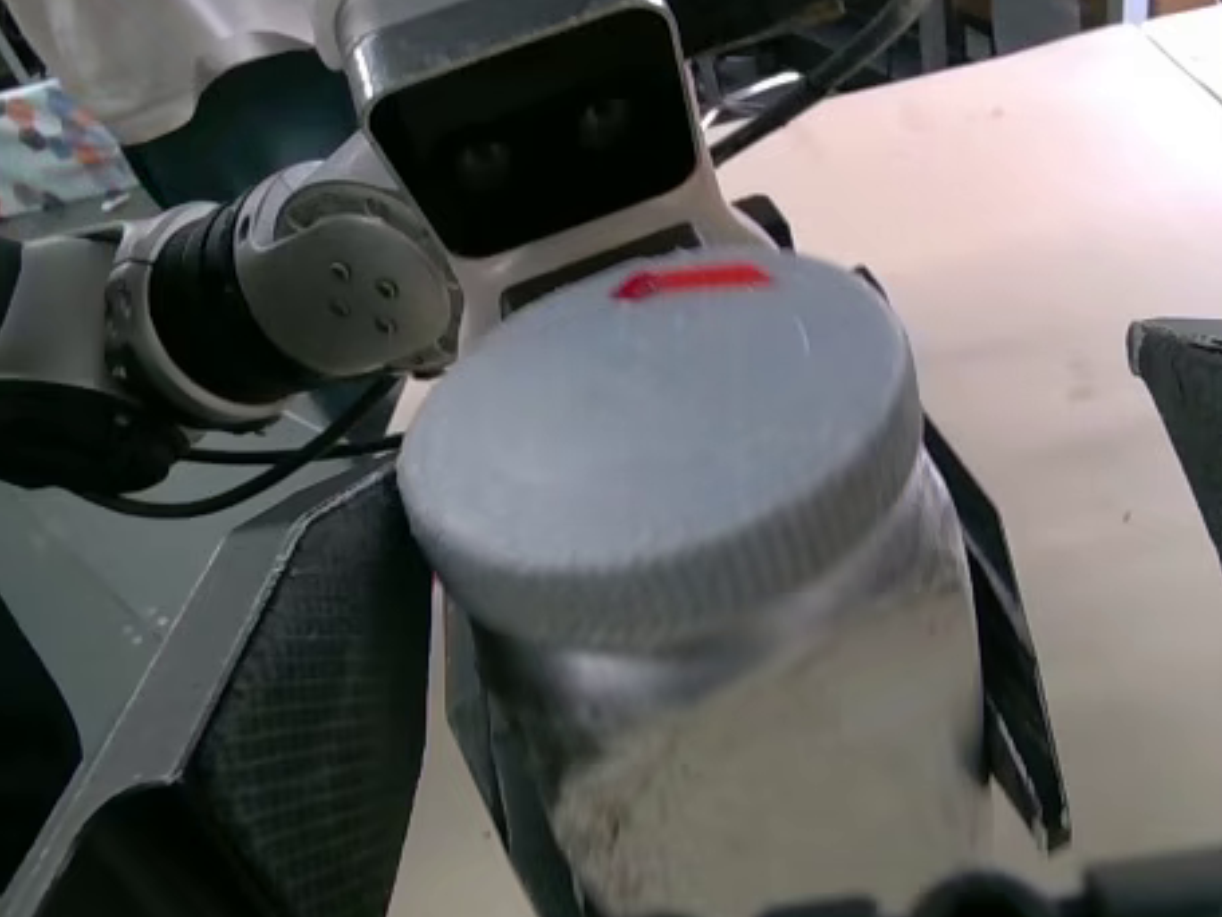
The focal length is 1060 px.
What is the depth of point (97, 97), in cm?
88.4
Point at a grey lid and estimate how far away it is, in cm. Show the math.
Pixel: (660, 451)
Edges: (433, 562), (898, 330)
Size in the image = √((898 - 433)² + (562 - 330)²) = 520 px
Real size ≈ 4.5 cm
Distance from the camera = focal length × real size / size in the image = 1060 × 4.5 / 520 = 9.2 cm
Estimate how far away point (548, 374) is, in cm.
10.1
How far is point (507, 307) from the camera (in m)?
0.15
